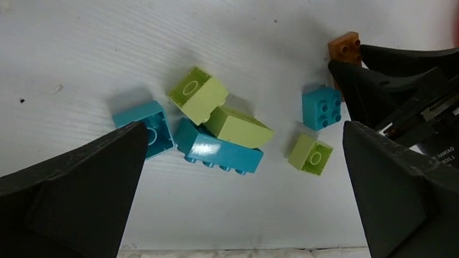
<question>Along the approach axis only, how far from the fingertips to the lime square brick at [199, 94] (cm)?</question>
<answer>5.7</answer>
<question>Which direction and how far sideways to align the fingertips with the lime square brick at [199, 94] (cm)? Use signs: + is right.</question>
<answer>-3.1</answer>
